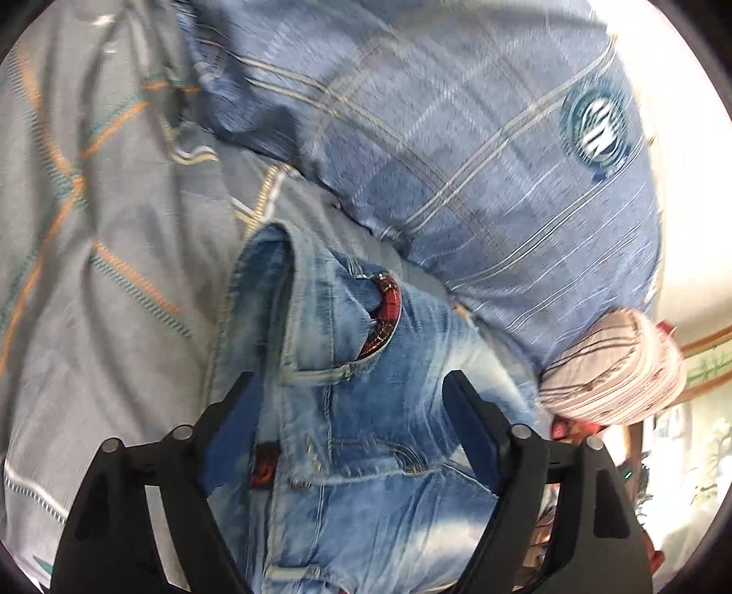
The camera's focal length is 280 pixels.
1. How far is pixel 288,66 from me, looking through this camera (metres)?
Looks like 0.160 m.
2. Depth-wise, pixel 390,111 or pixel 478,293: which comes first?
The closer one is pixel 390,111.
3. Which is more close to camera, pixel 565,277 or pixel 571,405?
Pixel 565,277 is closer to the camera.
4. From pixel 288,66, how far is pixel 478,293 (metres)?
About 0.353 m.
5. Pixel 562,213 and pixel 568,396: which of them is farther from the lens?
It's pixel 568,396.
